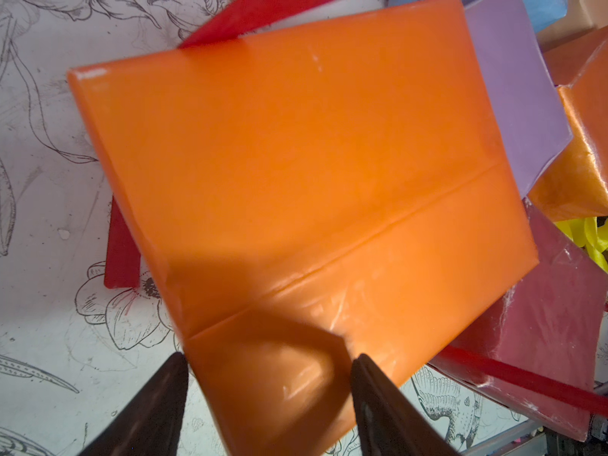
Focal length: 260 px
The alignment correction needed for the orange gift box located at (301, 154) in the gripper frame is 0.4 inches to the right and 2.7 inches up.
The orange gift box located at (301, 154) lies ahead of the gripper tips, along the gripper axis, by 1.1 inches.
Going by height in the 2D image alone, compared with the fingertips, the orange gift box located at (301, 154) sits higher.
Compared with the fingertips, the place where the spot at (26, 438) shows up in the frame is lower.
